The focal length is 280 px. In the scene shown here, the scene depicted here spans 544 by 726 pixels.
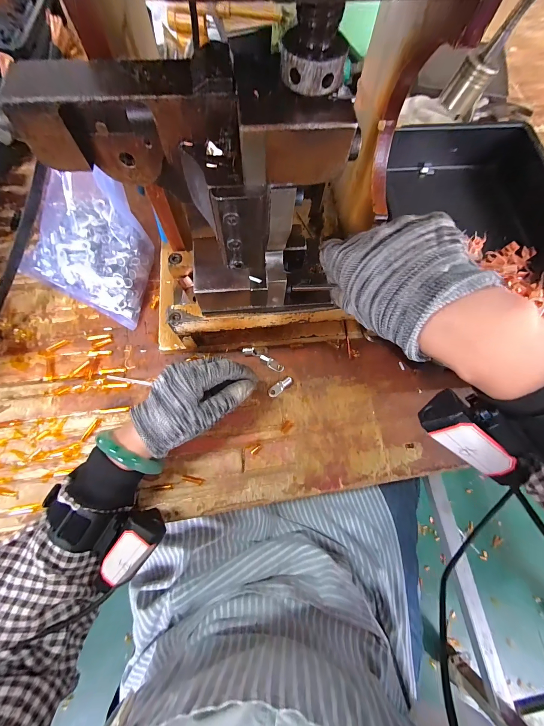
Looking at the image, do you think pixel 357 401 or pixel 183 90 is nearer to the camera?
pixel 183 90

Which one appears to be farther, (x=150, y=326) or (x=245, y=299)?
(x=150, y=326)

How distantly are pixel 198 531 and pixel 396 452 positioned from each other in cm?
29.1

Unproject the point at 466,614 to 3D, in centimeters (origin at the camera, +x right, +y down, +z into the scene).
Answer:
(46.1, 59.5, 66.3)

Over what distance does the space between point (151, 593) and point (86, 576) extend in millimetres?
156

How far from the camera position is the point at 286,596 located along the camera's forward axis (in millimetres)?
335

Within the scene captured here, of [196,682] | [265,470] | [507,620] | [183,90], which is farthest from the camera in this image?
[507,620]

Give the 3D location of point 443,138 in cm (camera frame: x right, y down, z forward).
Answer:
(26.4, -34.6, 43.2)

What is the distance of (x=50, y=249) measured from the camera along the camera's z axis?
34.2 centimetres

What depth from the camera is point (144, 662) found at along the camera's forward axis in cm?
35.2

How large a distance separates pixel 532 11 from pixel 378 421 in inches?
40.08

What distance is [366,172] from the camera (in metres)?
0.312

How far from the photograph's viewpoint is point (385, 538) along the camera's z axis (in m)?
0.451

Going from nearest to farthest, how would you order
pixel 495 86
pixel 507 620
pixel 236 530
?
1. pixel 236 530
2. pixel 495 86
3. pixel 507 620

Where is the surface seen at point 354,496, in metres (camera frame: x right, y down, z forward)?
(0.152, 0.246, 0.517)

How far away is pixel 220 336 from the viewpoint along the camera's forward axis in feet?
1.140

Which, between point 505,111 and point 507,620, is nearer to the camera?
point 505,111

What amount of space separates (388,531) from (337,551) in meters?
0.092

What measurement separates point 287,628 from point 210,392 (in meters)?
0.278

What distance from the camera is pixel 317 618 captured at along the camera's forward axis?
1.074 ft

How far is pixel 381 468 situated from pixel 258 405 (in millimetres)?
157

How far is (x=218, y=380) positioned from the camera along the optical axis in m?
0.265

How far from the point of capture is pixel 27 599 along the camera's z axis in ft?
0.740
